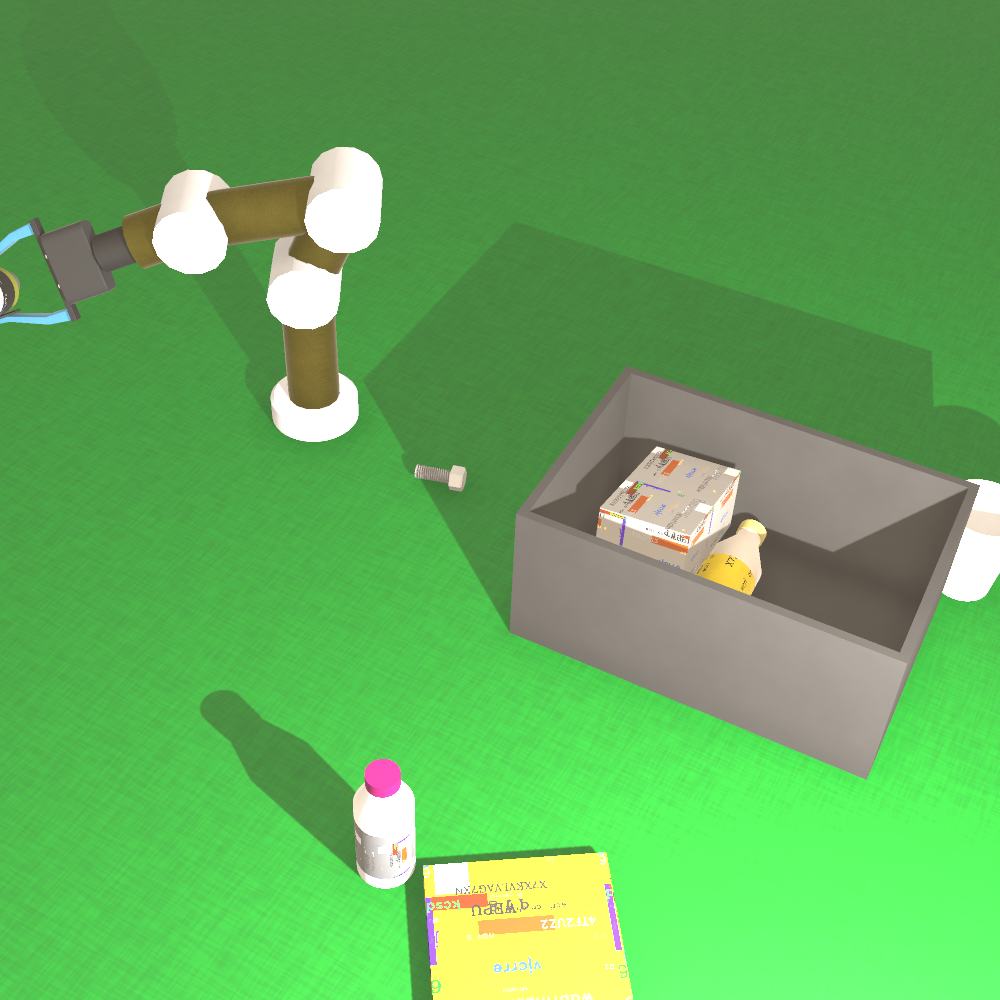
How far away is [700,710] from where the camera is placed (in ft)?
4.64

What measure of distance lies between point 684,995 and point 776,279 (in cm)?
106.6

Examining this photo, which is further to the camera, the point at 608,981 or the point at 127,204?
the point at 127,204

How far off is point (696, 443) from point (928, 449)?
1.126 feet

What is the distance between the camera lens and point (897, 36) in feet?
8.23

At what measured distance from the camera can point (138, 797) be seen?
1.32m

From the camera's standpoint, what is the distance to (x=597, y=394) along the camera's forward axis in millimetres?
1766

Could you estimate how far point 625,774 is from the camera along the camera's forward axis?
135.7cm

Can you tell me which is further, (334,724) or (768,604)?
(334,724)

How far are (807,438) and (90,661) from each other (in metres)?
0.76

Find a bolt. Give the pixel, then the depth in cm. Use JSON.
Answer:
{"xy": [444, 476], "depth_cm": 162.6}

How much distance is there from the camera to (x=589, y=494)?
5.056ft

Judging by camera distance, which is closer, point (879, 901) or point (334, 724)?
point (879, 901)

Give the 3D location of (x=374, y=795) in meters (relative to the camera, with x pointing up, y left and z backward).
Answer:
(-0.243, 0.103, -1.186)

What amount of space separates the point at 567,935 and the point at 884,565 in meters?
0.56

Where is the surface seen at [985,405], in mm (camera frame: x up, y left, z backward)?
(117, -599, -1775)

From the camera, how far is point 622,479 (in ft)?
5.34

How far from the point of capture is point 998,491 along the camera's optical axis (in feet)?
4.96
